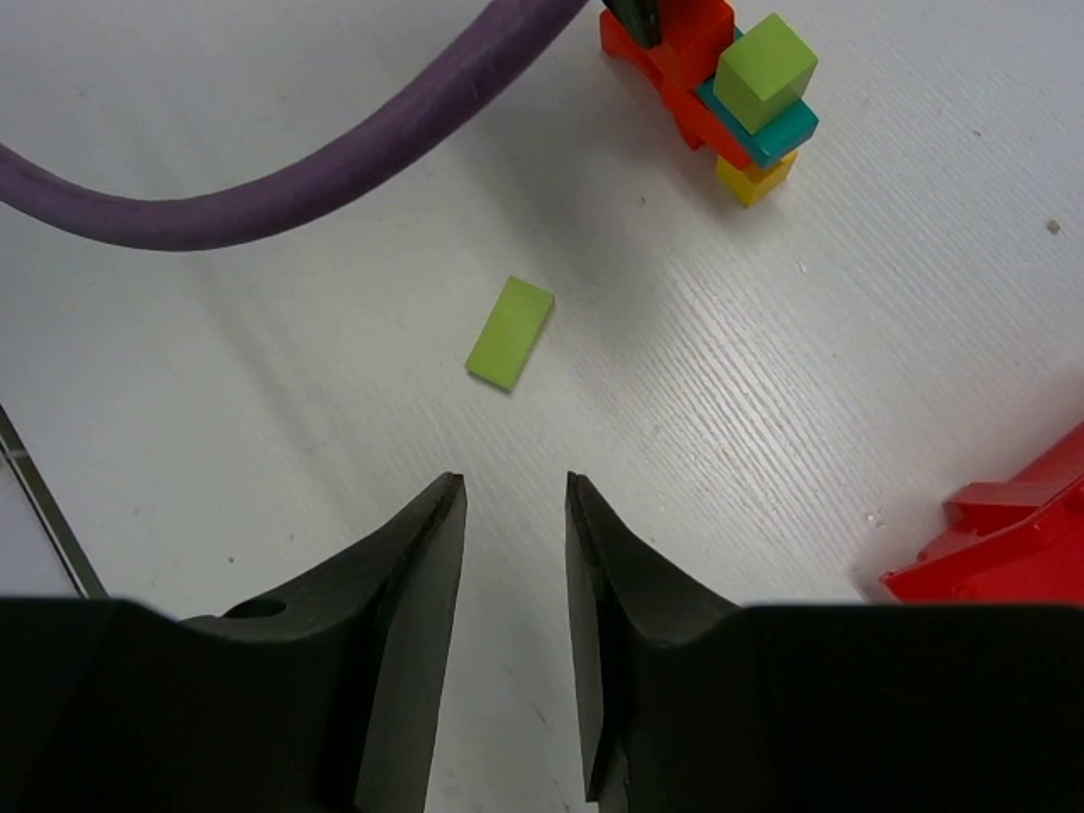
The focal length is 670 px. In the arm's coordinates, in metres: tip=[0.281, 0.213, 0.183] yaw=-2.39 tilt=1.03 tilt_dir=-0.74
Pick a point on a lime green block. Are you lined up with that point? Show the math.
Lime green block: pixel (514, 326)
Spot straight below the gripper: (575, 501)
Offset right in the image ≈ -0.029 m
Offset up in the image ≈ 0.083 m
Image right, in the arm's axes = (cos(yaw), sin(yaw)) = (cos(-2.39), sin(-2.39)) = (-0.731, -0.683)
Image up, in the arm's axes = (-sin(yaw), cos(yaw)) = (0.683, -0.731)
Move = offset right · image right + offset up · image up = -0.029 · (-0.731, -0.683) + 0.083 · (0.683, -0.731) = (0.078, -0.041) m
Target = tip + move = (0.281, 0.213) + (0.078, -0.041) = (0.359, 0.172) m
Length of the move = √(0.078² + (-0.041)²) = 0.088 m
Lined up (within 0.02 m)? 0.088 ≥ 0.02, so no
